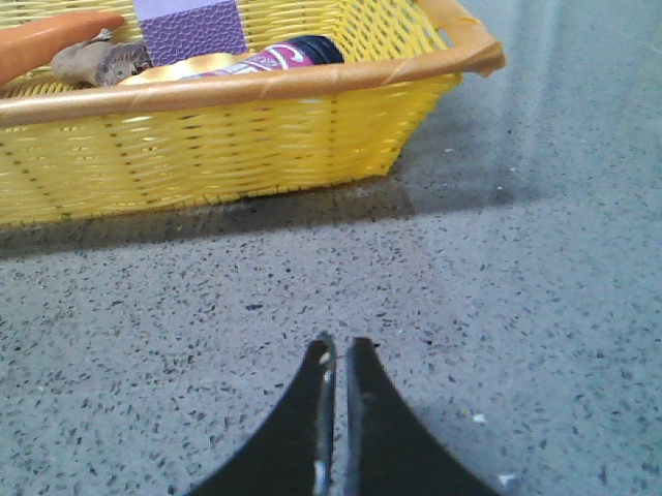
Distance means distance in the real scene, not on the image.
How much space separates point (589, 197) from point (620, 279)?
2.15 inches

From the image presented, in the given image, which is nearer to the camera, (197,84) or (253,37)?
(197,84)

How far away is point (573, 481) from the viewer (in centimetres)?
13.4

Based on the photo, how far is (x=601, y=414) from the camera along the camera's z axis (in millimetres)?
149

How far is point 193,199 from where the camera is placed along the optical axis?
9.23 inches

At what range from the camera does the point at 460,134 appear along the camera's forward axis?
0.29 m

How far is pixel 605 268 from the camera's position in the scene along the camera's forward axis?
196 millimetres

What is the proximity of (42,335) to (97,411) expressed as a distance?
1.88 inches

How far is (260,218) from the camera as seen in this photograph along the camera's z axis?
24.0 cm

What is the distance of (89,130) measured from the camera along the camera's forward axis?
0.600 feet

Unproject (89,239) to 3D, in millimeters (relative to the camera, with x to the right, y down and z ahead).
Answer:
(-114, 1, 237)

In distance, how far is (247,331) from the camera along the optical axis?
184 mm

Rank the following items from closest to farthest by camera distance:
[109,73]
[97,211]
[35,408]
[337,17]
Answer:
[35,408]
[97,211]
[109,73]
[337,17]

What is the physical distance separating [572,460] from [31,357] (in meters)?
0.18

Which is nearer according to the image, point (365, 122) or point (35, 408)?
point (35, 408)

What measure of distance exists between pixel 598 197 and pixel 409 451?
0.20 metres

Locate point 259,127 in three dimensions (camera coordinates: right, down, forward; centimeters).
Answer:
(-2.9, -4.1, 19.1)

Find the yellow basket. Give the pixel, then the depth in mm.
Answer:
(239,135), 194 mm

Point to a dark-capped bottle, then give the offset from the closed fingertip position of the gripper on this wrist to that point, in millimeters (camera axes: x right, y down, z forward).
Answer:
(270, 57), offset (-31, -117, 125)
